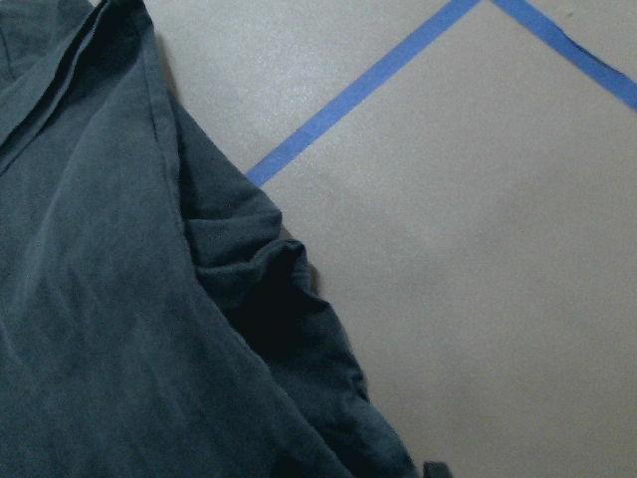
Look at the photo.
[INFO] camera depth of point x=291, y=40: 226 millimetres
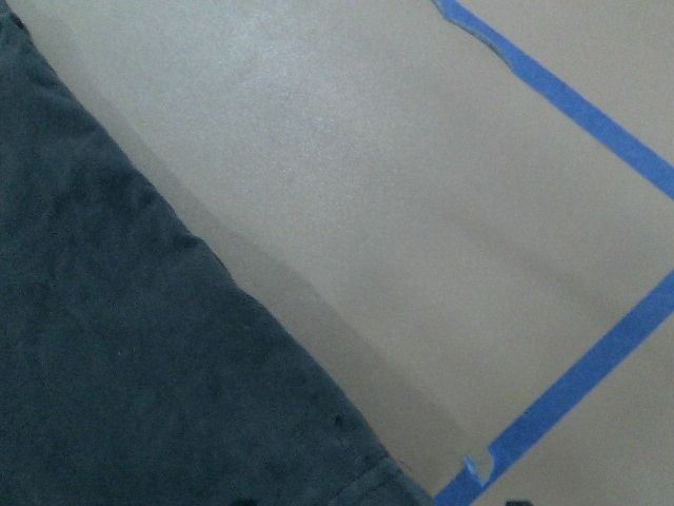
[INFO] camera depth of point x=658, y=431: 161 millimetres
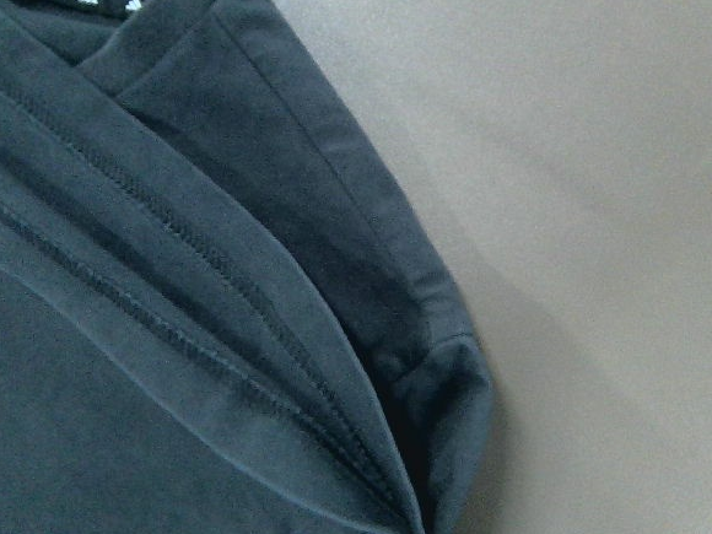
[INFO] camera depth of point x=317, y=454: 168 millimetres
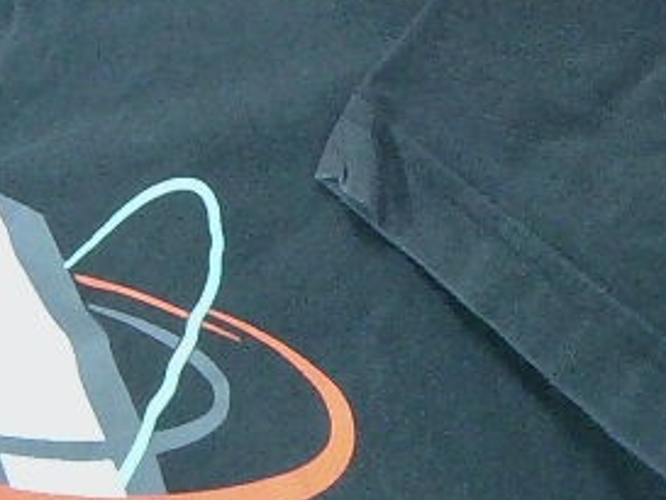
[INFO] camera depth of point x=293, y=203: 318 millimetres
